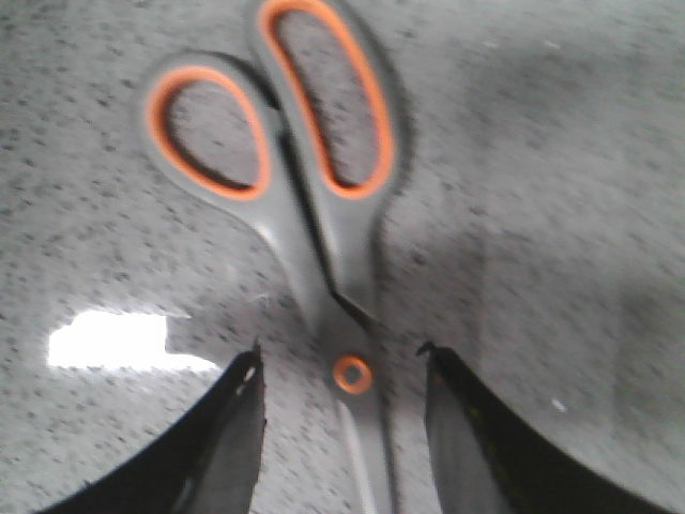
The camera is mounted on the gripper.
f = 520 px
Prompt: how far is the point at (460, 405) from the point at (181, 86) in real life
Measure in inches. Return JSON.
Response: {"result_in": 5.1}

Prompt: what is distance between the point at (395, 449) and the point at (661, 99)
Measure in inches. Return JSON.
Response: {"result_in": 5.9}

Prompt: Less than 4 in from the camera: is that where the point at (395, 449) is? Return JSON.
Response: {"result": false}

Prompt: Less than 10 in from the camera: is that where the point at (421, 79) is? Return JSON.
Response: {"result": true}

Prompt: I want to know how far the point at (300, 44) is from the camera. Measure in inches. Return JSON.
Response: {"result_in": 6.6}

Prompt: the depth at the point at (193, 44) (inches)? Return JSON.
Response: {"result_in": 6.6}

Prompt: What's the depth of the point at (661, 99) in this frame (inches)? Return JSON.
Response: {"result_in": 7.2}

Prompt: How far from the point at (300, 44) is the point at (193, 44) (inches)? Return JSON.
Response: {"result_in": 1.3}

